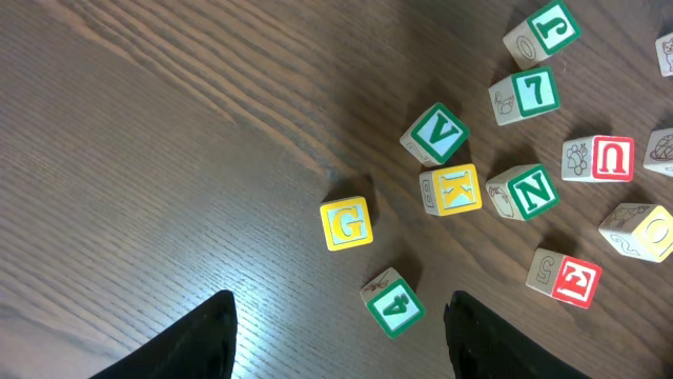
distance from pixel x=176, y=350 to pixel x=454, y=307 (cm) = 6.6
nearer item, pixel x=176, y=350 vs pixel x=454, y=307 = pixel x=176, y=350
estimated depth of pixel x=530, y=91 (cm) = 22.7
pixel x=362, y=291 depth (from camera) (cm) = 24.7
pixel x=530, y=91 ↔ pixel x=453, y=170 distance (cm) = 7.5
pixel x=440, y=341 camera range (cm) = 25.4
